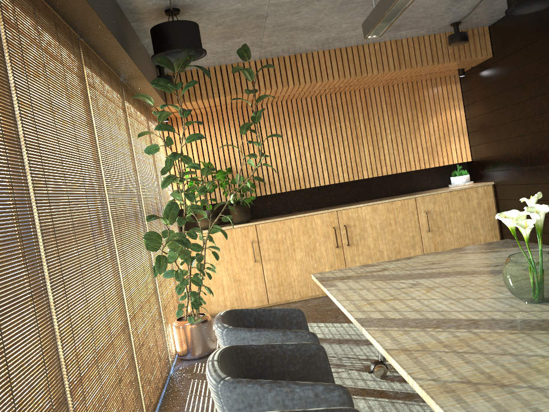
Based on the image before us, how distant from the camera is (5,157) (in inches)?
90.6

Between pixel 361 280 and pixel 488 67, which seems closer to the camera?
pixel 361 280

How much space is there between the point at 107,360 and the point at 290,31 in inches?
169

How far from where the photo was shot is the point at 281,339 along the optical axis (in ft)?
10.4

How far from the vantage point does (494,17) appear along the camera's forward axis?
6.99 metres

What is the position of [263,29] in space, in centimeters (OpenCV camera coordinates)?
(-12, -198, 590)

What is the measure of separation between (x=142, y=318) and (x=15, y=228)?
2.20 metres

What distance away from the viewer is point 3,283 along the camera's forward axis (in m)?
2.08

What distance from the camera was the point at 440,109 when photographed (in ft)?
28.2

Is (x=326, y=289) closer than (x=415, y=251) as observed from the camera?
Yes

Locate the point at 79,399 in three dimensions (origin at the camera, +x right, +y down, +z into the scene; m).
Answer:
(-1.00, 0.99, 2.70)

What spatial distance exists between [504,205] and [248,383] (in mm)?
6615

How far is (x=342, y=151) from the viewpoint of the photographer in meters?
8.45

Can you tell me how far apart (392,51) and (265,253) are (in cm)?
340

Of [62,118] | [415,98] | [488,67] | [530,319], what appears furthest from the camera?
[415,98]

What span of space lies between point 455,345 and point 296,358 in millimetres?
946

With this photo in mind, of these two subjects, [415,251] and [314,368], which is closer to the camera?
[314,368]

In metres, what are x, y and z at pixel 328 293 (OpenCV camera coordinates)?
(0.39, 0.63, 3.74)

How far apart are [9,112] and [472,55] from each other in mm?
6642

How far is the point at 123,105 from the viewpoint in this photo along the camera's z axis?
5277mm

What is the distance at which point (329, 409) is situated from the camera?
201 cm

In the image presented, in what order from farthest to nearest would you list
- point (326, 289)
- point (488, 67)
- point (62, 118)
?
point (488, 67) > point (326, 289) > point (62, 118)

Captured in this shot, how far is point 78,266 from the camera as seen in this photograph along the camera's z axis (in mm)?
3042
